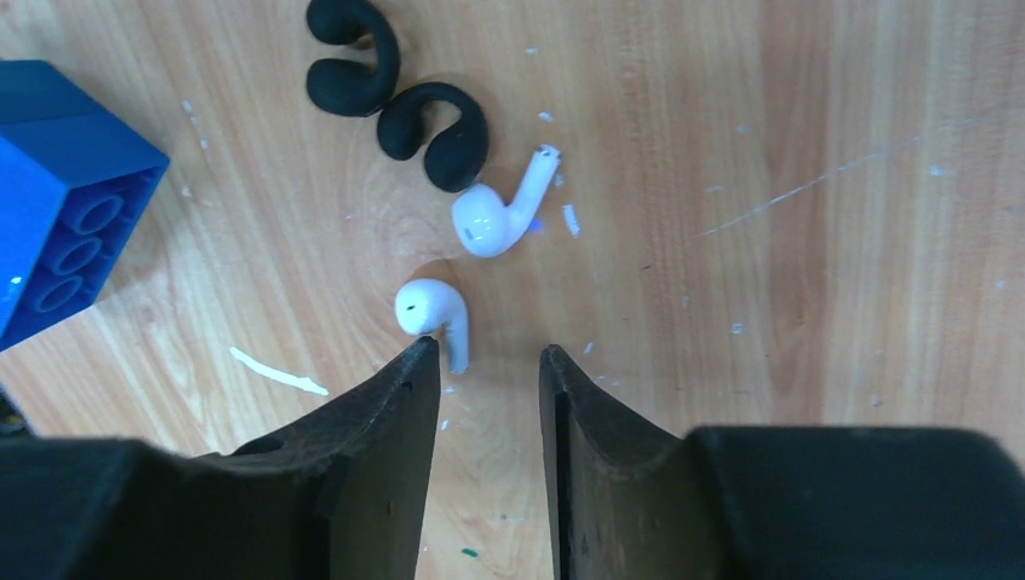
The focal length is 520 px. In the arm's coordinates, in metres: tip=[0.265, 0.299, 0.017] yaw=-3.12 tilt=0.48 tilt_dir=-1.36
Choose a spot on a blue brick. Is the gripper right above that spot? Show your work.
Blue brick: at (84, 169)
Going straight down, the gripper lands at: (488, 344)
Error right in the image ≈ -0.090 m
Error up in the image ≈ 0.055 m
Image right, in the arm's axes = (cos(yaw), sin(yaw)) = (cos(-3.12), sin(-3.12)) = (-1.000, -0.022)
Image up, in the arm's axes = (-sin(yaw), cos(yaw)) = (0.022, -1.000)
Move = error right × image right + error up × image up = -0.090 × (-1.000, -0.022) + 0.055 × (0.022, -1.000) = (0.091, -0.053) m
Target = tip + move = (0.265, 0.299) + (0.091, -0.053) = (0.356, 0.246) m
Distance to move = √(0.091² + (-0.053)²) = 0.105 m
Lined up (within 0.02 m)? 0.105 ≥ 0.02, so no
